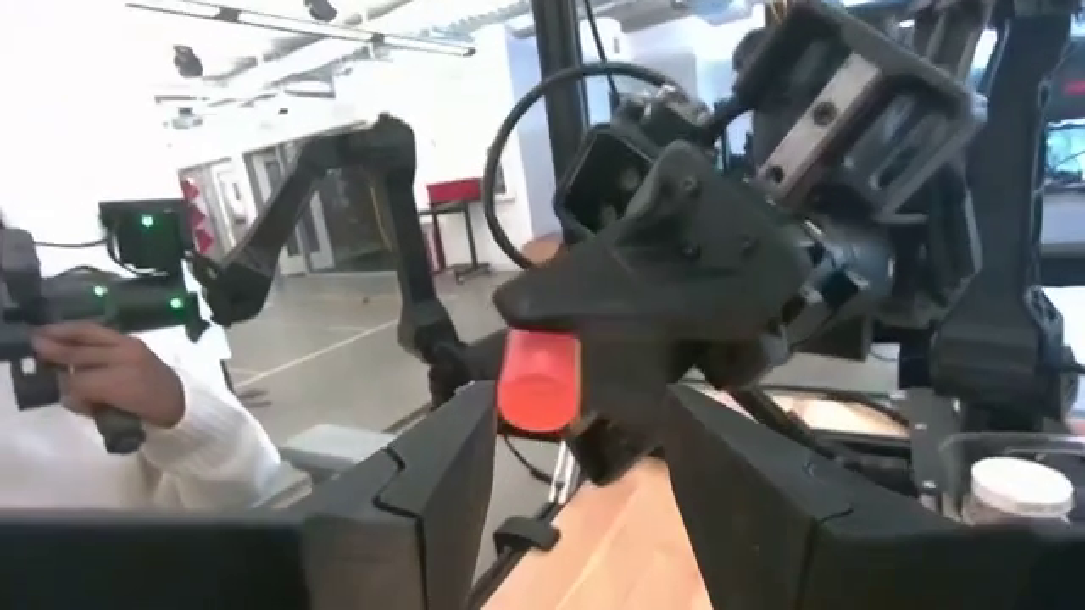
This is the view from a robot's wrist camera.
**Question:** Width of the orange cap please. I need it in centimetres. A rough figure will do.
**Answer:** 2

